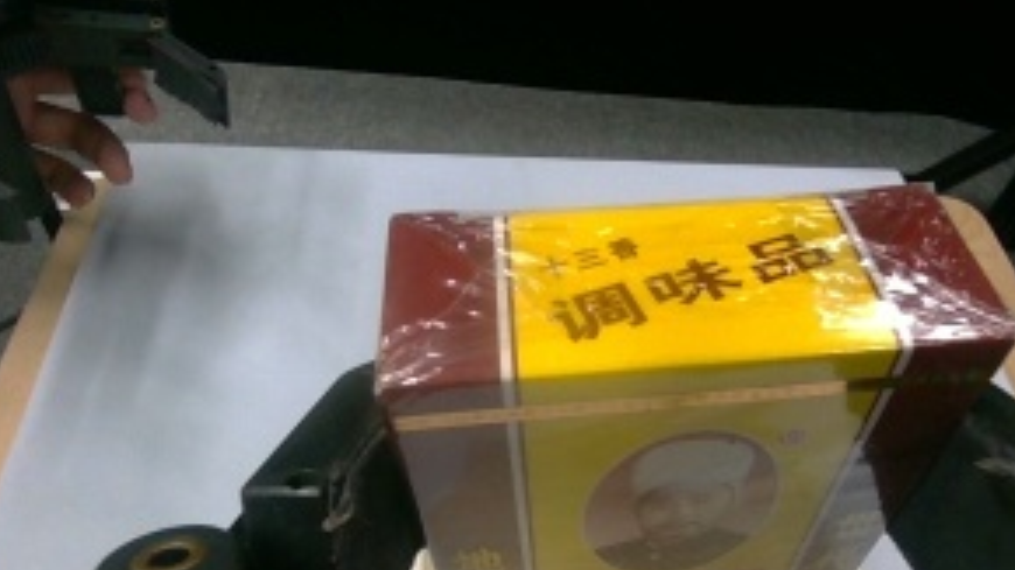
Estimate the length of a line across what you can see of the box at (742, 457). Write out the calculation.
True size ≈ 5.2 cm
Endpoints: (412, 475), (940, 447)
Size in the image = √((940 − 412)² + (475 − 447)²) = 529 px
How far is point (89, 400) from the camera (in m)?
0.342
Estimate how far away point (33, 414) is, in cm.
33.6
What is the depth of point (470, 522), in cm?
7.7
